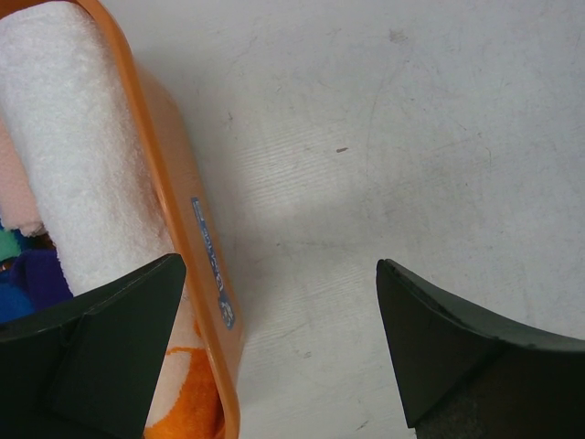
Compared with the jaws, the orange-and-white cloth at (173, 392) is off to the left.
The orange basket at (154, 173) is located 12.1 cm from the end effector's fingertips.
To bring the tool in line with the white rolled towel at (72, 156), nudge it left.
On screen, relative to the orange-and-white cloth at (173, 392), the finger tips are higher.
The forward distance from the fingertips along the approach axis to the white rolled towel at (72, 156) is 9.2 cm.
